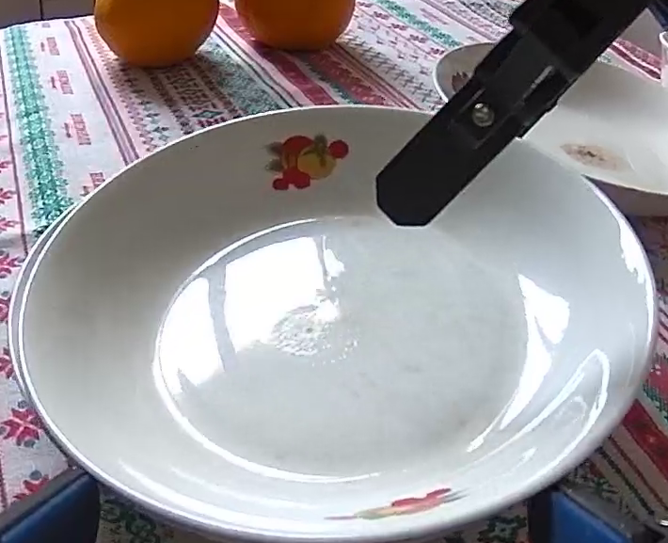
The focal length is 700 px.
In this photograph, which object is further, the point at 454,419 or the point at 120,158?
the point at 120,158

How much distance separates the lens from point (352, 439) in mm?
180

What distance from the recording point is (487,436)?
0.582 feet

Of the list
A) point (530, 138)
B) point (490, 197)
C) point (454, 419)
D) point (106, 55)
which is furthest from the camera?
point (106, 55)

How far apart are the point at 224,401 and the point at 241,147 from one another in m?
0.096

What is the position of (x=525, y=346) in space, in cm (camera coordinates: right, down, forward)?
(5.6, 2.2, 19.9)

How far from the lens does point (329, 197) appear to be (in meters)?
0.248

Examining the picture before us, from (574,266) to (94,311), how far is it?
5.47 inches

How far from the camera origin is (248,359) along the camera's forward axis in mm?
198

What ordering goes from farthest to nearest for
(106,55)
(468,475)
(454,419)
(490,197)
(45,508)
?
1. (106,55)
2. (490,197)
3. (454,419)
4. (468,475)
5. (45,508)

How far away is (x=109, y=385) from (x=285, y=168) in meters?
0.106

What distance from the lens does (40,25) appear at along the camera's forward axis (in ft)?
1.571

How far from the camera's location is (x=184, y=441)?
173mm

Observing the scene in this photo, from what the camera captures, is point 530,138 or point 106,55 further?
point 106,55

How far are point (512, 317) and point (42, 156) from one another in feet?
0.759

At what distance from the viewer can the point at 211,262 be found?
22.5cm

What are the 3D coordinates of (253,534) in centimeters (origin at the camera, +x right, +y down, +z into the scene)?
(-1.4, 4.7, 12.0)

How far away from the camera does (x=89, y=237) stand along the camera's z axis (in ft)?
0.659

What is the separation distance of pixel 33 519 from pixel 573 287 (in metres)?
0.156

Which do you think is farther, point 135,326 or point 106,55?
point 106,55

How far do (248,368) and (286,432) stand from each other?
2.3 centimetres

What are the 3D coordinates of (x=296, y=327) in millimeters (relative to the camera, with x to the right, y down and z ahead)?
(-11, 17, 207)

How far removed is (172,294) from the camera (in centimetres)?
21.2
